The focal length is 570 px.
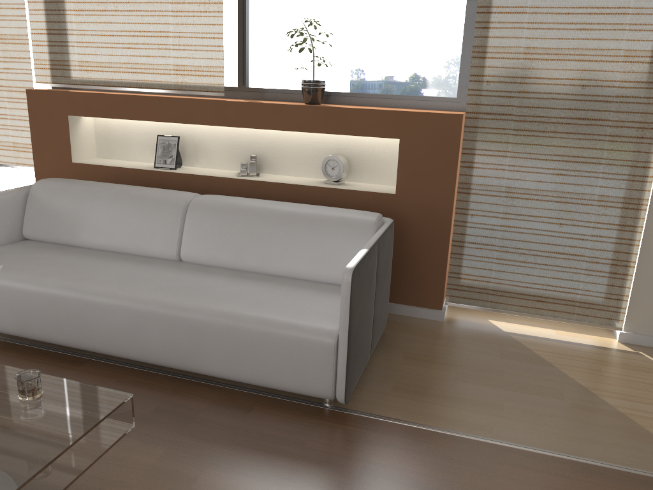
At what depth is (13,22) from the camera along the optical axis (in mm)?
3816

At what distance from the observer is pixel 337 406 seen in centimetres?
244

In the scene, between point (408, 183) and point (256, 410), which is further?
point (408, 183)

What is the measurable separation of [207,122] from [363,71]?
1010 mm

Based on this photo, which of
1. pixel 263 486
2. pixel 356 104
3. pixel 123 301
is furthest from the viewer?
pixel 356 104

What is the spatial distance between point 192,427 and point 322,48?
238cm

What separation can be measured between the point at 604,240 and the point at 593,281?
24 centimetres

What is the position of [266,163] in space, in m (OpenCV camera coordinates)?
(-0.39, -0.54, 3.72)

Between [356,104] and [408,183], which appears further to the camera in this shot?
[356,104]

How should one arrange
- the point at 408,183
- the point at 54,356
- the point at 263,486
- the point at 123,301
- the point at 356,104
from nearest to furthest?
the point at 263,486 → the point at 123,301 → the point at 54,356 → the point at 408,183 → the point at 356,104

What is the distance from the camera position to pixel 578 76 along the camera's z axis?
290 centimetres

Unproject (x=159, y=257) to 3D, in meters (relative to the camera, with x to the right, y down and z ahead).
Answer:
(-0.92, 0.07, 3.10)

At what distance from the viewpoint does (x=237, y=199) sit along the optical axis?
3073mm

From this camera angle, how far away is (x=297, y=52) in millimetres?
3568

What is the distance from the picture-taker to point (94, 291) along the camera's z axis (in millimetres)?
2600

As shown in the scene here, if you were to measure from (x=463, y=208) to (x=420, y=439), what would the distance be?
146 cm

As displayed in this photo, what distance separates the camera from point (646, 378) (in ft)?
9.18

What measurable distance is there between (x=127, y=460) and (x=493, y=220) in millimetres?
2234

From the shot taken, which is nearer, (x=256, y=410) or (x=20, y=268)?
(x=256, y=410)

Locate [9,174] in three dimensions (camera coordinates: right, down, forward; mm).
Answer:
(-2529, -562, 4508)

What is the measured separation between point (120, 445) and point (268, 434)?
560 millimetres

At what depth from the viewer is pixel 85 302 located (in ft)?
8.53

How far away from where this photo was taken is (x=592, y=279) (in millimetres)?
3141
